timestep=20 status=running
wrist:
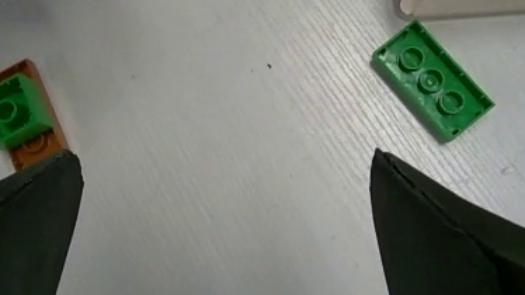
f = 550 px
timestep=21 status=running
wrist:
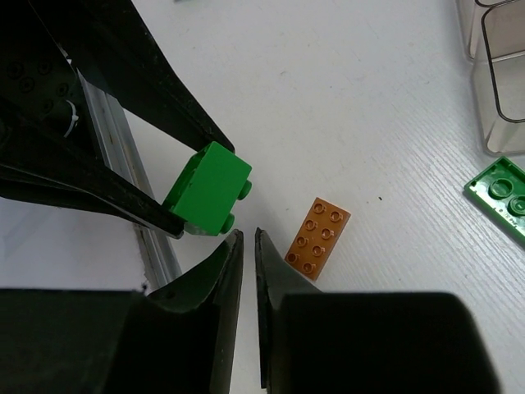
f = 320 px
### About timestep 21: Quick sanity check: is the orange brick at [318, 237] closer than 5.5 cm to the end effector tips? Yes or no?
no

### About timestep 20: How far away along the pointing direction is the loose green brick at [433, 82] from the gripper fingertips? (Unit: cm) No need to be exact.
12

